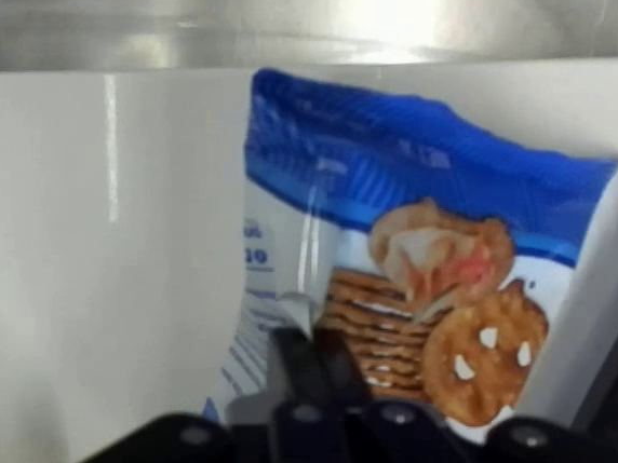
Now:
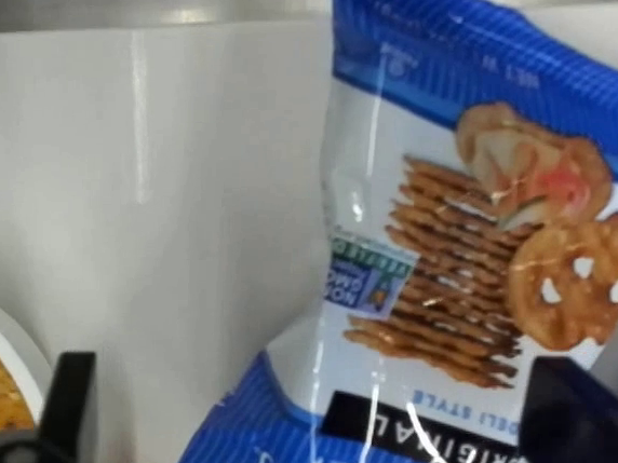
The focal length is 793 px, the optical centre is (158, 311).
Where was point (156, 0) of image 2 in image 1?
[113, 28]
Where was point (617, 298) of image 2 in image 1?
[524, 361]
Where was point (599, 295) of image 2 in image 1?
[507, 361]
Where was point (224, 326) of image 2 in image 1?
[157, 370]
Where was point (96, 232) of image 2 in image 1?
[31, 274]
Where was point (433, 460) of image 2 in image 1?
out of view
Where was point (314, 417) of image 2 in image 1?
out of view
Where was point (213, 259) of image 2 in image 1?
[146, 303]
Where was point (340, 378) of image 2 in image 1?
hidden
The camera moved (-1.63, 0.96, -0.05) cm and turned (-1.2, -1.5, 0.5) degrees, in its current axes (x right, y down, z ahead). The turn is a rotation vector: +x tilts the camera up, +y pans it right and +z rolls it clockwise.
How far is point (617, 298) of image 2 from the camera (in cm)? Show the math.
Match in image 1: (524, 361)
Lens distortion: small
With the camera's turn undone = (524, 361) rotated by (1.2, 1.5, -0.5) degrees = (549, 342)
Shift in x = 549 - 617 = -68 px
Pixels from centre = 549 - 158 = 391 px
Depth = (focal length × move right - pixels from centre × move ahead) / shift = (793 × (-1.63) - 391 × (-0.05)) / (-68) = (-1292.59 - (-19.55)) / (-68) = -1273.04 / (-68) = 18.7 cm
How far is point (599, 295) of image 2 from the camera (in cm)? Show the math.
Match in image 1: (507, 361)
Lens distortion: small
With the camera's turn undone = (507, 361) rotated by (1.2, 1.5, -0.5) degrees = (532, 342)
Shift in x = 532 - 599 = -67 px
Pixels from centre = 532 - 158 = 374 px
Depth = (focal length × move right - pixels from centre × move ahead) / shift = (793 × (-1.63) - 374 × (-0.05)) / (-67) = (-1292.59 - (-18.7)) / (-67) = -1273.89 / (-67) = 19.0 cm
